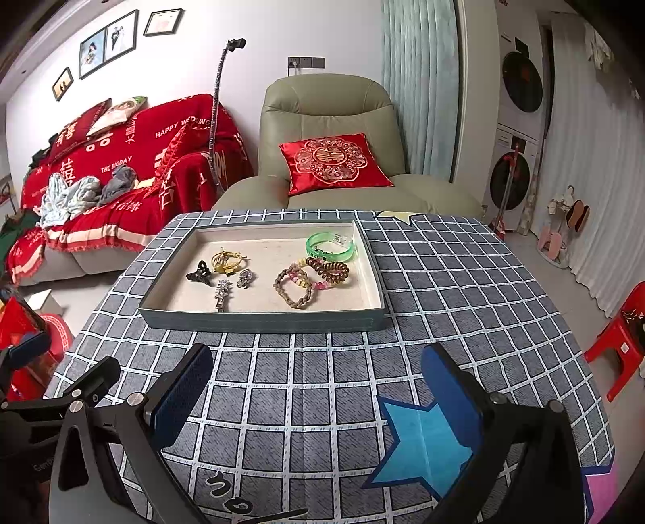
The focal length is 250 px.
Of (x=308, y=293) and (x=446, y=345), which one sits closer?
(x=446, y=345)

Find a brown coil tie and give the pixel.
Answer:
(329, 269)

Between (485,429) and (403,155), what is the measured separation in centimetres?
151.7

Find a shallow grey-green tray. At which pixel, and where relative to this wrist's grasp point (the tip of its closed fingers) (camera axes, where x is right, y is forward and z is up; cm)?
[258, 321], offset (-6.1, 12.3, -1.1)

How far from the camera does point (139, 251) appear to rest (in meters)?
0.96

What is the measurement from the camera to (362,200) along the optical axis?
0.81 metres

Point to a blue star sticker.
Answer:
(423, 441)

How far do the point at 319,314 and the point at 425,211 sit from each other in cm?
67.6

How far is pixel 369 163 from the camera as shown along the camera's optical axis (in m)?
0.98

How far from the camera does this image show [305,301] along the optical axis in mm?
299

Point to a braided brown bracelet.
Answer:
(292, 288)

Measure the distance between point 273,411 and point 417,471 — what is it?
137 mm

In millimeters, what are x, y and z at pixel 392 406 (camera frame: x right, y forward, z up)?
(69, 196, -119)

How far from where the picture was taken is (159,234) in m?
0.46

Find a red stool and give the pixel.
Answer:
(619, 343)

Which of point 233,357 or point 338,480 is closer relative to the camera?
point 338,480

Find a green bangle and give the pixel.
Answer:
[331, 246]

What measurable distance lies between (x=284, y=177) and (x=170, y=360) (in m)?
1.07

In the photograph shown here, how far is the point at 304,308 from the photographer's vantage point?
0.29m

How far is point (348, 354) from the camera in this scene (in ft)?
0.80

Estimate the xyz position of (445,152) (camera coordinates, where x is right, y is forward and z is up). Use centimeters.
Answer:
(64.6, 100.7, 61.3)

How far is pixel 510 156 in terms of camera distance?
1081 millimetres

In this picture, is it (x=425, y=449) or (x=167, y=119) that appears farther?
(x=167, y=119)
